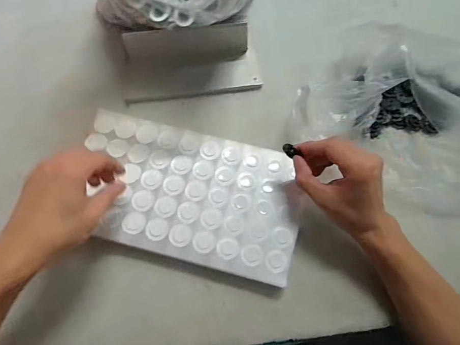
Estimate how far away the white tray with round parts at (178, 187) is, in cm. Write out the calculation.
Edge pixels: (83, 143), (299, 195)
True size ≈ 27.2 cm
Size in pixels = √((299 - 83)² + (195 - 143)²) = 222 px
Focal length ≈ 360 px
Depth = focal length · true size / size in pixels = 360 · 27.2 / 222 = 44.1 cm
